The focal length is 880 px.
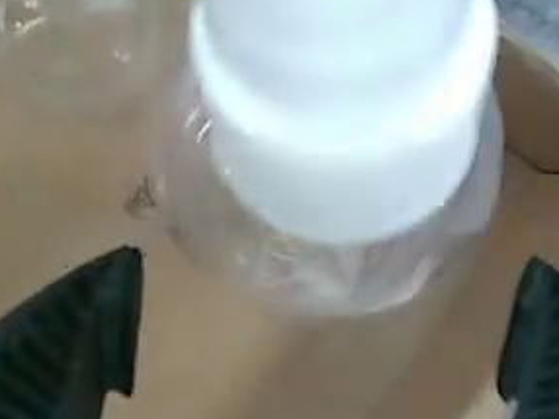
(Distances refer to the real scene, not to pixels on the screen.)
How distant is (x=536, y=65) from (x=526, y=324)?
2.10 inches

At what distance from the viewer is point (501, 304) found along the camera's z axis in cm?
16.2

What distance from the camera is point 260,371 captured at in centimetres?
18.6

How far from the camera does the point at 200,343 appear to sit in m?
0.19

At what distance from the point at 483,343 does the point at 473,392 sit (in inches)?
0.46

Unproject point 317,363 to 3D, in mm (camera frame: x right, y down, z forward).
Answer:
(8, 31, 186)

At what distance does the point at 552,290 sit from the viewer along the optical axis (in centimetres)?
11.8

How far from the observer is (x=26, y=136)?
184 mm

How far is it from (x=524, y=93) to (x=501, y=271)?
34 millimetres

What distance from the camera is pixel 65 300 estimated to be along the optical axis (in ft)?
0.36

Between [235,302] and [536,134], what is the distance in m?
0.07

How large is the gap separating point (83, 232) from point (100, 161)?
15 mm

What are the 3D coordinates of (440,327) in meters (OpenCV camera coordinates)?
(0.031, 0.023, 0.180)

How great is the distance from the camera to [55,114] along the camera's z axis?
184 millimetres

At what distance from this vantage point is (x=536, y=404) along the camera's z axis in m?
0.10

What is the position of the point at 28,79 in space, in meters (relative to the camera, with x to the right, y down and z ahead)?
(-0.054, -0.027, 0.183)

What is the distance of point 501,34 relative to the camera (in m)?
0.15
